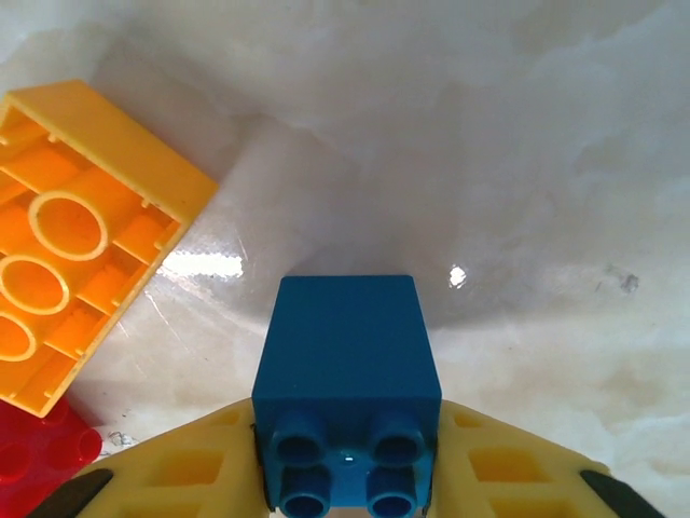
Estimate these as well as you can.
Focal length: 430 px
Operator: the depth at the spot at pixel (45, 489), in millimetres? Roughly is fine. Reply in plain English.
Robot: I'd estimate 108 mm.
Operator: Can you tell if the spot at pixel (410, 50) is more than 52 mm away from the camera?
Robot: yes
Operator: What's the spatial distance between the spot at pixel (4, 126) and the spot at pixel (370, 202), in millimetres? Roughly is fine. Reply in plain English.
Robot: Looks like 65 mm.
